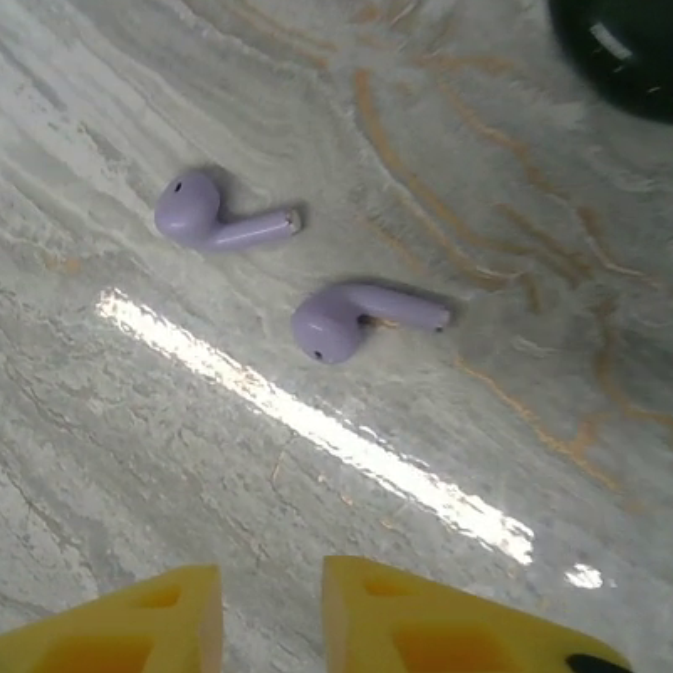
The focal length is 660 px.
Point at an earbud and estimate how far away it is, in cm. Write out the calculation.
Location: (326, 323)
Edges: (296, 337), (417, 297)
Apparent span = √((417 - 296)² + (337 - 297)²) = 127 px
Real span ≈ 2.7 cm
Distance from the camera = focal length × real span / apparent span = 660 × 2.7 / 127 = 14.0 cm
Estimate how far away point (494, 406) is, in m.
0.139
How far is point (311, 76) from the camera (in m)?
0.138
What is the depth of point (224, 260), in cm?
15.5
